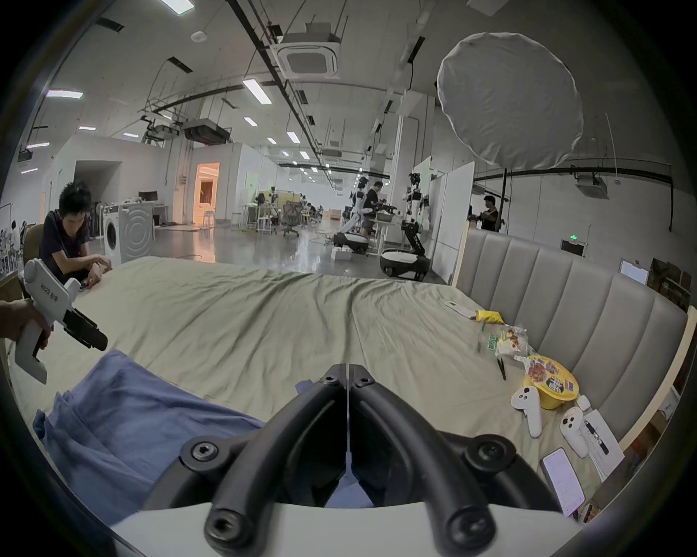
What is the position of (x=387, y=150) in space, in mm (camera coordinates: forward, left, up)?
(6167, -1328, 4436)

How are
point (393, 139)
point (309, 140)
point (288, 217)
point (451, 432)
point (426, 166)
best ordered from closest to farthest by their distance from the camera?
point (451, 432) < point (426, 166) < point (288, 217) < point (393, 139) < point (309, 140)

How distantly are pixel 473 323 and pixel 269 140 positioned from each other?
330.11 inches

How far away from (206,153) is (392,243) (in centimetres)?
708.4

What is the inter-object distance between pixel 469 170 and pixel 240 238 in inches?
187.37

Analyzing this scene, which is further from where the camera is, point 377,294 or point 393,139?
point 393,139

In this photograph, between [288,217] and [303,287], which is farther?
[288,217]

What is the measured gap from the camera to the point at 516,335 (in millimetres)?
483

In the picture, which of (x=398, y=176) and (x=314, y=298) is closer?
(x=314, y=298)

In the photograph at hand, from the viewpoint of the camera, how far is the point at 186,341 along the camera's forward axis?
1.238 ft

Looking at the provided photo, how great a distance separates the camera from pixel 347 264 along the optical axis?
330.0cm

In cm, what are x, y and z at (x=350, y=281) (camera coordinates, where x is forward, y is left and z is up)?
(95.6, -1.0, -1.2)

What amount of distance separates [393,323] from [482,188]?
9768 millimetres

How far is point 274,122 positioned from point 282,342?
794.2cm

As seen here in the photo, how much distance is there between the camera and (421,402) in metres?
0.337

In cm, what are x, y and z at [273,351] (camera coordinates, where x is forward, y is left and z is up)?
(42.9, 17.1, -16.4)

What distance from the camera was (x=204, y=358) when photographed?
350 mm

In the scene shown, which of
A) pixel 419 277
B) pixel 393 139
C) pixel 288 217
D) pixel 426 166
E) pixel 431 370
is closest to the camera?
pixel 431 370

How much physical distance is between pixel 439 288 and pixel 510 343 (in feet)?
1.895

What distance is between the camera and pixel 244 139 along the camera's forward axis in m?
5.722

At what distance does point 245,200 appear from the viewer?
6339 millimetres

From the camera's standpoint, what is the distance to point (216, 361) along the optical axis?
35.2 cm

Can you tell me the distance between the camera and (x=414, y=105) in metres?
3.240
